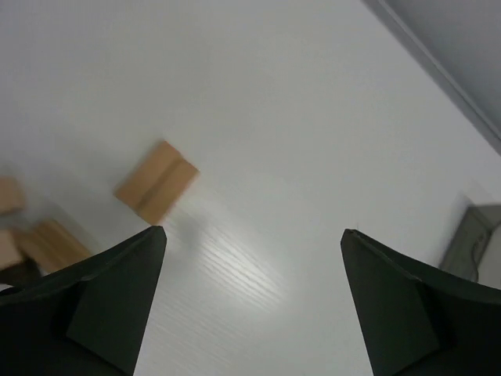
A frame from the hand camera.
The tan block seen at column 12, row 201 on the left side of the tool? Write 1 for yes and 0 for no. 1
how far ahead along the gripper direction is the tan block seen at column 12, row 201
Tell me briefly. 100 millimetres or so.
